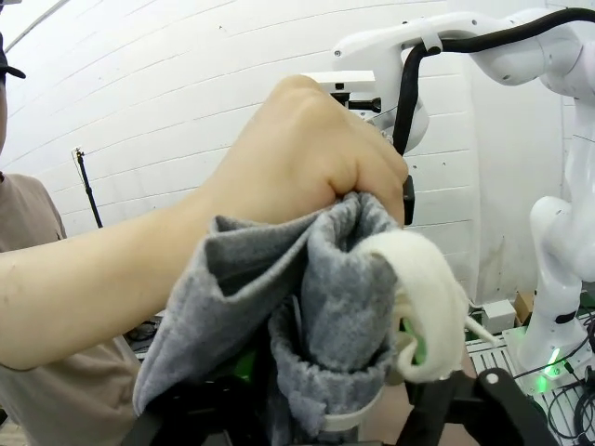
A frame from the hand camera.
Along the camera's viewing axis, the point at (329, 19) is 1.45 m out.
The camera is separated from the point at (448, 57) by 1.38 m.
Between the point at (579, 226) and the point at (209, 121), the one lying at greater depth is the point at (209, 121).
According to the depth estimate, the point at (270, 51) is 1.54 m from the camera.
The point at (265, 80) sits 1.60 m from the camera.
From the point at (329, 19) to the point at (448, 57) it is 0.62 m.
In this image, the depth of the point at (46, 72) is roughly 1.70 m.
